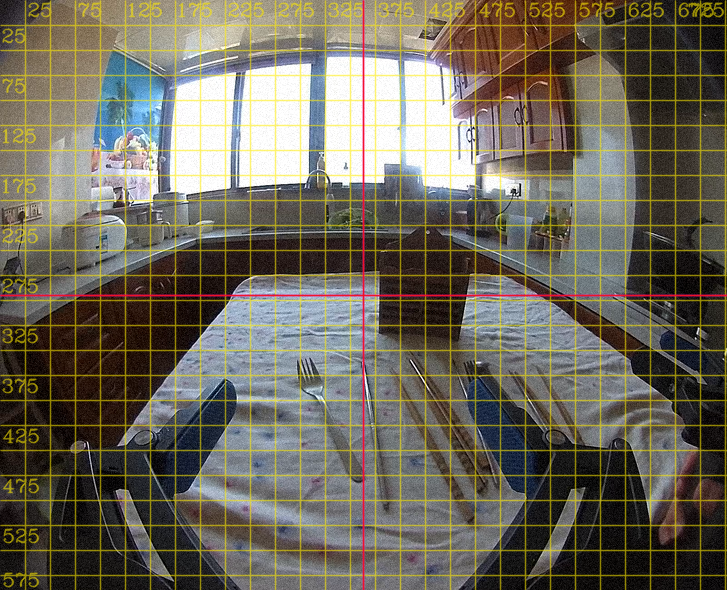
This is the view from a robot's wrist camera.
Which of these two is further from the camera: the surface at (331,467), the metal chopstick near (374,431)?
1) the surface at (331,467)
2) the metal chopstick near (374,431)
2
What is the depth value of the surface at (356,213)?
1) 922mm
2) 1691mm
2
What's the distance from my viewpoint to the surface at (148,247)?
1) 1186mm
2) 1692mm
1
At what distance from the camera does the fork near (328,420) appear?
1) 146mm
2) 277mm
2
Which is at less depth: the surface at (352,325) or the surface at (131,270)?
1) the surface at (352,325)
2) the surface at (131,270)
1
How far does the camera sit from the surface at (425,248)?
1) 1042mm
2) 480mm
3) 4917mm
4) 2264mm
2
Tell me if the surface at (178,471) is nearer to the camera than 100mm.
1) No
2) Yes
2
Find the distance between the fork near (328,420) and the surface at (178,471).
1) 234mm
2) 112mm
1
